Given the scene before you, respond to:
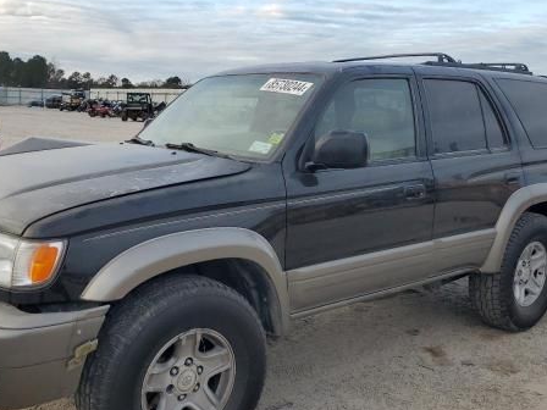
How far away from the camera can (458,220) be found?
4.16m

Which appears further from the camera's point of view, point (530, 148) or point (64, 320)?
point (530, 148)

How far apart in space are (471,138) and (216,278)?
213cm

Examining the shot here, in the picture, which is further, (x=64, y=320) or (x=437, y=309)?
(x=437, y=309)

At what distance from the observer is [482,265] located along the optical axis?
4463mm

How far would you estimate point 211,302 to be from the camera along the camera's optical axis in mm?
2814

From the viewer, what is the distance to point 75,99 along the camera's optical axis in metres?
60.0

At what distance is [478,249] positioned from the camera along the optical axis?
434 centimetres

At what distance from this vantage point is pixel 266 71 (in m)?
3.95

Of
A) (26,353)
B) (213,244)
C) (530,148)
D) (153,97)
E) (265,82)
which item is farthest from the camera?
(153,97)

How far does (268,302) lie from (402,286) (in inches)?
42.3

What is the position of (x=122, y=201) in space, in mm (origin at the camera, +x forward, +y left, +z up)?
(2674, 628, 13)

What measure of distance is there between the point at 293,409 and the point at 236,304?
0.93m

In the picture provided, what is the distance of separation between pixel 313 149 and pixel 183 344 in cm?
120

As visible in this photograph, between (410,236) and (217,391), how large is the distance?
5.04 ft

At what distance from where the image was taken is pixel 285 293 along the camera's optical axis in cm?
321

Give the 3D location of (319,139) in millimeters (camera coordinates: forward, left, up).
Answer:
(3271, -231, 330)

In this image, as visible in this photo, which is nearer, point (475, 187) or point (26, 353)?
point (26, 353)

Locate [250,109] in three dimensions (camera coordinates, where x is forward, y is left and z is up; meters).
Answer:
(3.70, 0.13, 0.55)

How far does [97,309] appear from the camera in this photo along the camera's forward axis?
8.32 ft

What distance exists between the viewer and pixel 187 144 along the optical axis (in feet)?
12.0

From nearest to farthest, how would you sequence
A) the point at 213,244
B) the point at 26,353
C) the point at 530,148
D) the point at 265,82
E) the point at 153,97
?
1. the point at 26,353
2. the point at 213,244
3. the point at 265,82
4. the point at 530,148
5. the point at 153,97

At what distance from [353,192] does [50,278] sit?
5.48 ft
